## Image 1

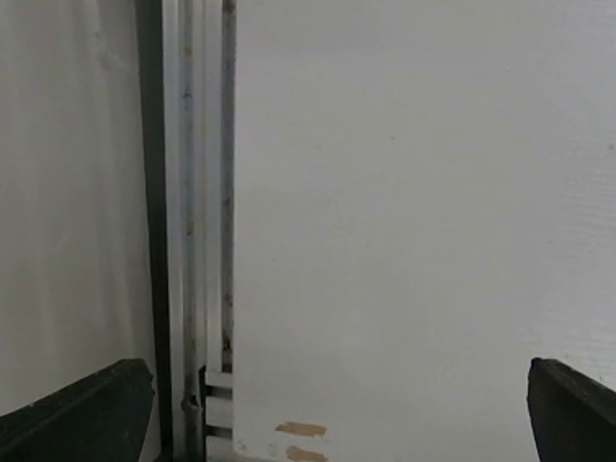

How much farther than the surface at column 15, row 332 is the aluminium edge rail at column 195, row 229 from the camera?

8 cm more distance.

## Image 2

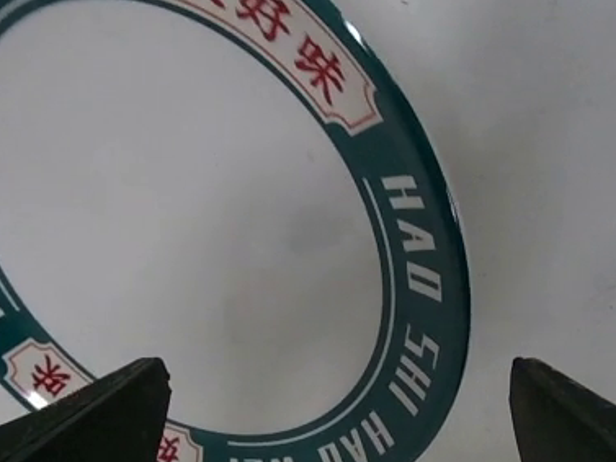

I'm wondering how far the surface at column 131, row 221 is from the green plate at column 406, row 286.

~8 cm

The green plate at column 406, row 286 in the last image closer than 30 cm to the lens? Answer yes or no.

Yes.

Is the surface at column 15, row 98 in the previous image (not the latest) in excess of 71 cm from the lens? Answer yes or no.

No.

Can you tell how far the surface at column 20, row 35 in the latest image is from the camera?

Around 17 cm.

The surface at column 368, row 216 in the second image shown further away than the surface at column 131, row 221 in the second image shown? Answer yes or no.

No.

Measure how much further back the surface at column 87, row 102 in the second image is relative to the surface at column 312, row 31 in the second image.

The surface at column 87, row 102 in the second image is farther by 3 cm.

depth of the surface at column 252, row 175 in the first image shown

37 cm.

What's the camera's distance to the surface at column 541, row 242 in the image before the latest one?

About 33 cm.

